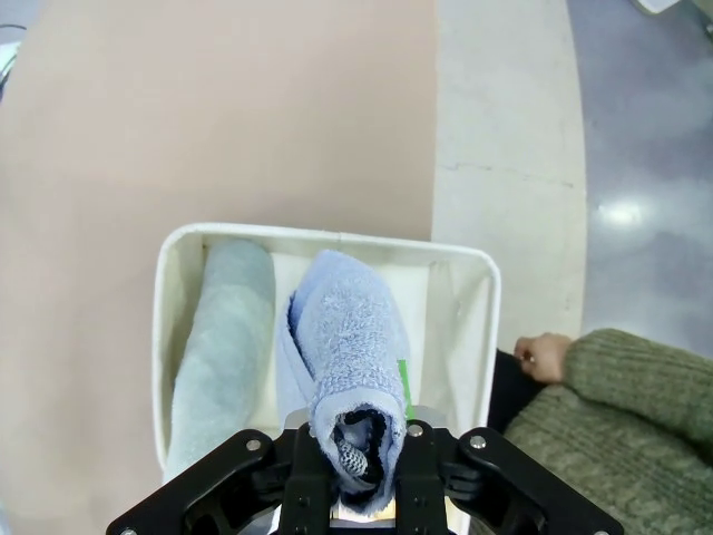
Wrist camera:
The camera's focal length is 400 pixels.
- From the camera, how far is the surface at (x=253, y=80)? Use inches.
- 16.7 in
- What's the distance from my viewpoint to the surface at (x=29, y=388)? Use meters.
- 0.372 m
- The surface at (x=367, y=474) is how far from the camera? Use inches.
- 3.9 in
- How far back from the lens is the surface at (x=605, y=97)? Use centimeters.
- 157.4 cm
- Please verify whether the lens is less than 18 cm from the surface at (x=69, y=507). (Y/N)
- N
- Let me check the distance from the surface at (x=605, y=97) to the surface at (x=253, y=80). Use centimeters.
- 187.3 cm
